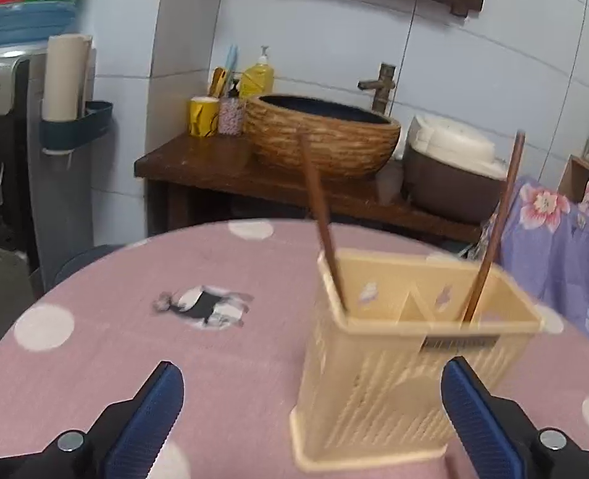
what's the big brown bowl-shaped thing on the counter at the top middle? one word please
sink

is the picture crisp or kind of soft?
kind of soft and slightly blurry

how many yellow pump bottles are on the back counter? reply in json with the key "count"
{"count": 1}

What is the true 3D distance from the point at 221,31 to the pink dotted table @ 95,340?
roughly 1060 millimetres

